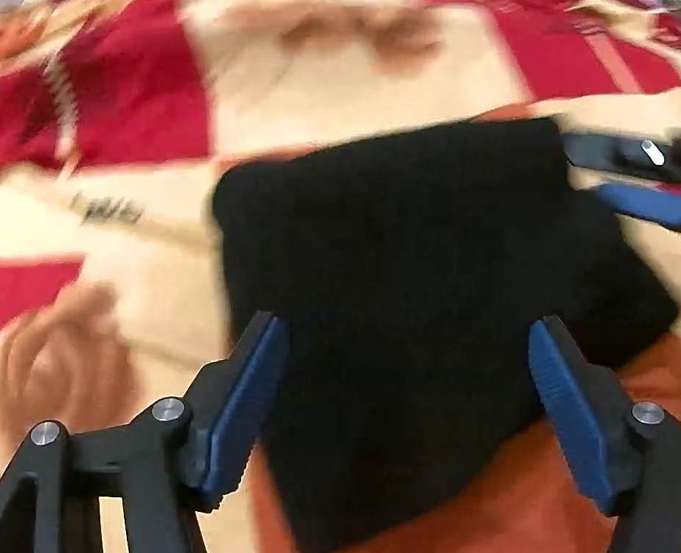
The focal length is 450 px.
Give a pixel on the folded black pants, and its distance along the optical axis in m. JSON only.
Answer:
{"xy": [412, 307], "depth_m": 0.188}

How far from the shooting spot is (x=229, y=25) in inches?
12.17

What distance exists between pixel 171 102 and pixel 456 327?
0.276 meters

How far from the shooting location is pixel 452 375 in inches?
7.11

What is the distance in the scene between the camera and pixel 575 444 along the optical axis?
0.251ft

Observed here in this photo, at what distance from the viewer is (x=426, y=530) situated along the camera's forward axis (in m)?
0.164

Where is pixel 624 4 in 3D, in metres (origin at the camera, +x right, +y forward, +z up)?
(0.576, 0.671, 0.555)

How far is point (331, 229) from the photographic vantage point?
192 mm

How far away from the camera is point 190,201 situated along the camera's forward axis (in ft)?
0.904

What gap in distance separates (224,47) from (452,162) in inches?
8.96

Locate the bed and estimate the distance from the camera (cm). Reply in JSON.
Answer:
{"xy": [119, 248], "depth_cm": 24.9}

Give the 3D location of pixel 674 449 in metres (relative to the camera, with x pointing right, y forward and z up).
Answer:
(0.055, 0.058, -0.033)

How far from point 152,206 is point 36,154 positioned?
0.425 ft

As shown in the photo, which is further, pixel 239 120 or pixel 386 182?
pixel 239 120

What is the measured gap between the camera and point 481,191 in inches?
7.56

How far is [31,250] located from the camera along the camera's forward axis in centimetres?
24.5

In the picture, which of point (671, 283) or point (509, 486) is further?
point (671, 283)

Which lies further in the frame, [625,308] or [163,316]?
[163,316]

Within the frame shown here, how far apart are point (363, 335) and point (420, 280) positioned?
0.034 metres
